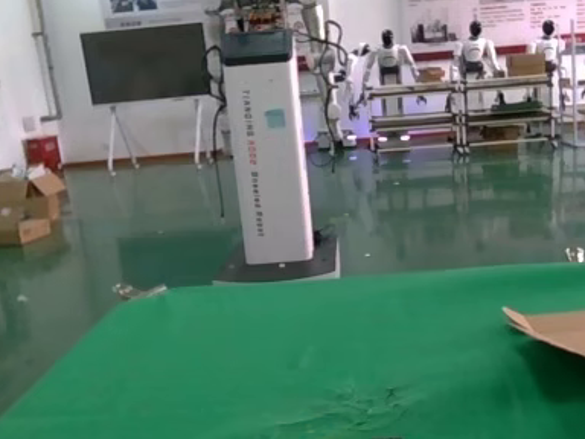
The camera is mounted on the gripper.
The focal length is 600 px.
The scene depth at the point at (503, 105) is 5.8m.
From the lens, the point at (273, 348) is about 0.7m away.
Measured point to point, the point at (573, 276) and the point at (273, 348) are 0.4m apart.
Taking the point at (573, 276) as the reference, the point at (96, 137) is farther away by 6.5m.
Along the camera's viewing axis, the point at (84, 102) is 7.3m out.
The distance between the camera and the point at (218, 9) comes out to 2.6m.
